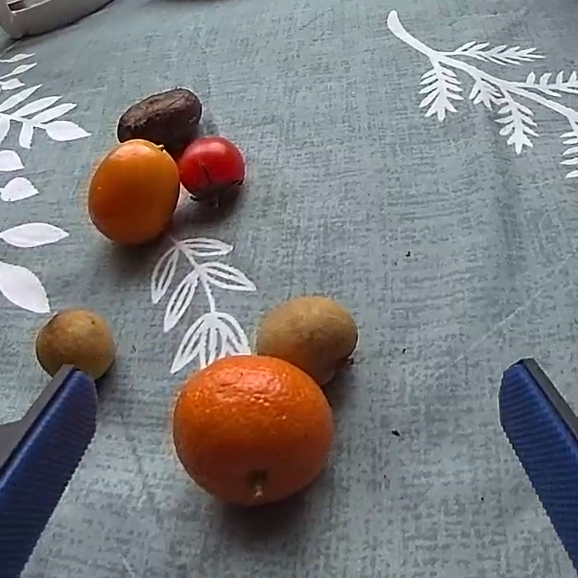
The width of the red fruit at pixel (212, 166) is 1 in.
